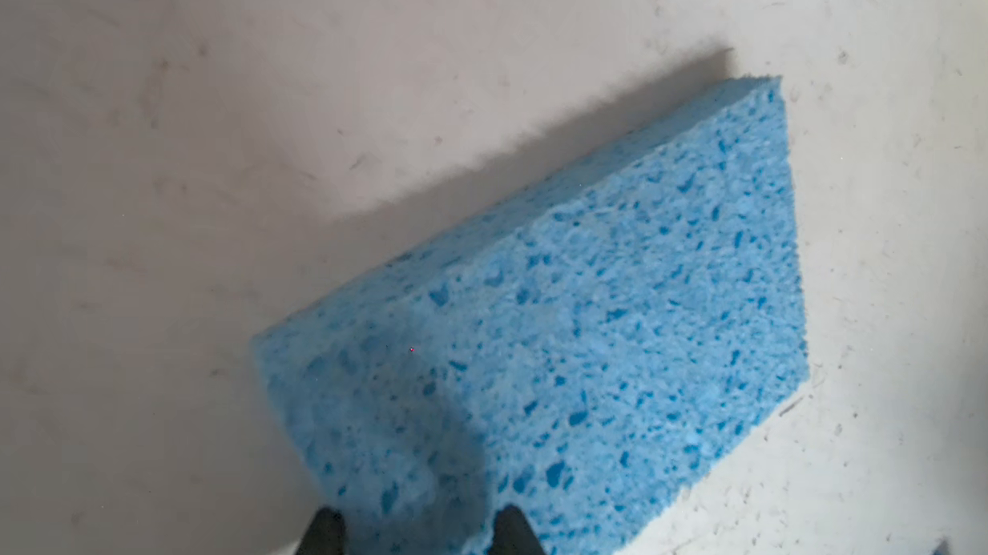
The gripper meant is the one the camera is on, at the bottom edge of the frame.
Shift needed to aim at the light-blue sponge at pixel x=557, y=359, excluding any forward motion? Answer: 2.6 cm right; 2.2 cm up
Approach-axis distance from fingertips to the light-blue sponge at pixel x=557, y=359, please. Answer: 1.7 cm
